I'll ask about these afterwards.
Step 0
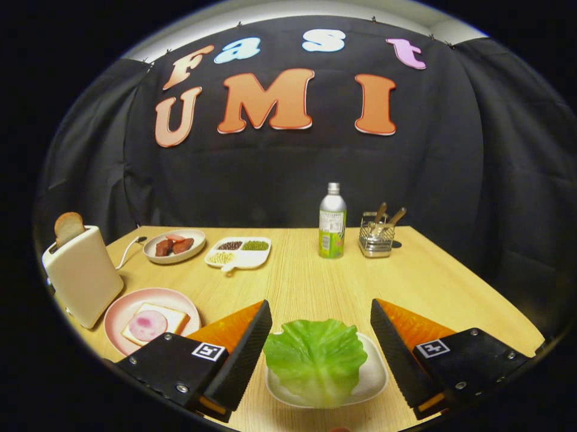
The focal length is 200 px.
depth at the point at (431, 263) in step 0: 16 in
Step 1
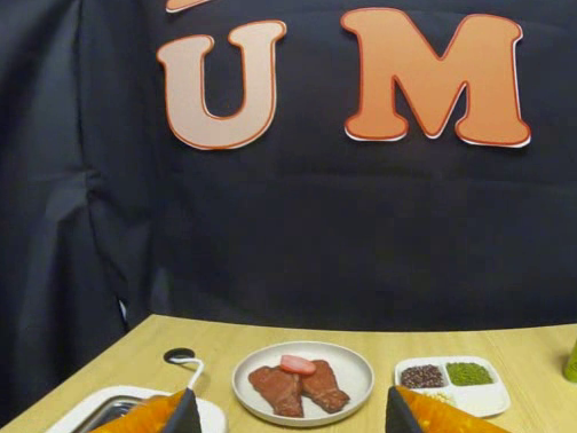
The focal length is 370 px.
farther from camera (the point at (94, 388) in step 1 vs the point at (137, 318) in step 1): the point at (137, 318) in step 1
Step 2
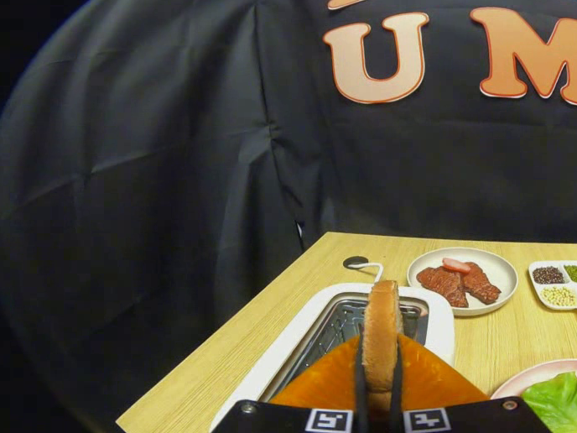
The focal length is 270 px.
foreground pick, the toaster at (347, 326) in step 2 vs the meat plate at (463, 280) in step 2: the toaster
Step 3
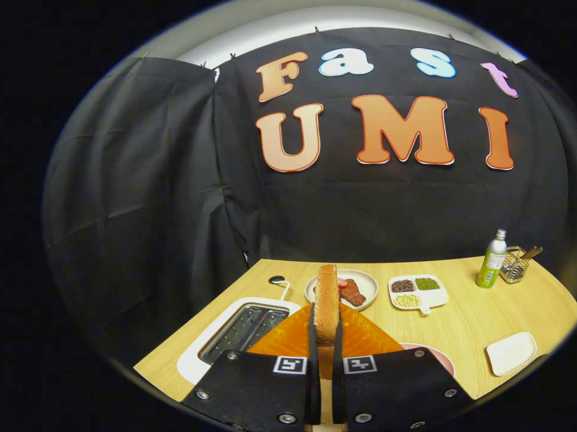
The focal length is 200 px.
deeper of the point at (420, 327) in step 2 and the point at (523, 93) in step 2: the point at (523, 93) in step 2
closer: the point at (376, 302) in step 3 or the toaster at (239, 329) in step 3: the toaster at (239, 329) in step 3
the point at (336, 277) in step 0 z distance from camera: 16 in
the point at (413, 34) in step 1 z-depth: 25 in
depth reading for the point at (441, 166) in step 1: 27 in
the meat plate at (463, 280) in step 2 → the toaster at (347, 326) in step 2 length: 11 in
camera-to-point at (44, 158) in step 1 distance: 29 in
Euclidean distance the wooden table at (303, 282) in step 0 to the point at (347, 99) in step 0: 28 in
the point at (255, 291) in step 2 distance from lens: 35 in
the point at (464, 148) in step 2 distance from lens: 22 in
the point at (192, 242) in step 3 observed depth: 32 in
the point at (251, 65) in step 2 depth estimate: 31 in
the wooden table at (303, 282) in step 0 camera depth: 15 in
